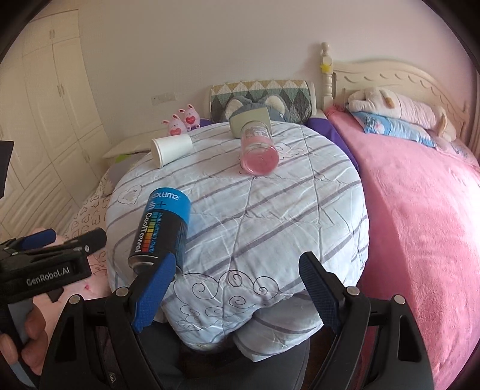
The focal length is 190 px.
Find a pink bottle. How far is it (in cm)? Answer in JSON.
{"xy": [259, 157], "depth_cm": 31.2}
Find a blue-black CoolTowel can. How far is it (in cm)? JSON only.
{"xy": [160, 235], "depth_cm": 18.5}
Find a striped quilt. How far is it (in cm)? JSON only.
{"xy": [240, 287], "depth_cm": 19.5}
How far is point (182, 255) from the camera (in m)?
0.200
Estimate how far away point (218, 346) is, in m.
0.296
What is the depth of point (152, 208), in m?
0.211
